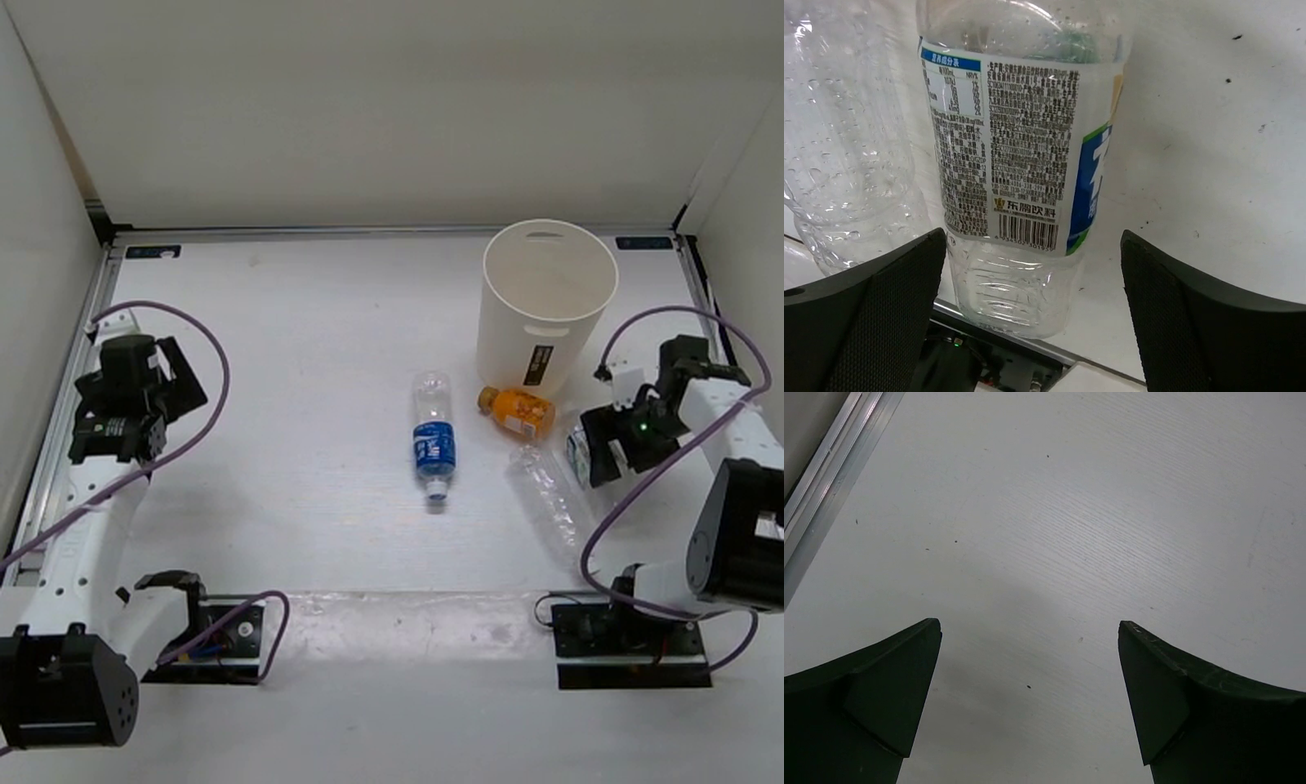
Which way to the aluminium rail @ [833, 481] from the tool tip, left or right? left
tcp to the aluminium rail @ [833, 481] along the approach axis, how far 18.6cm
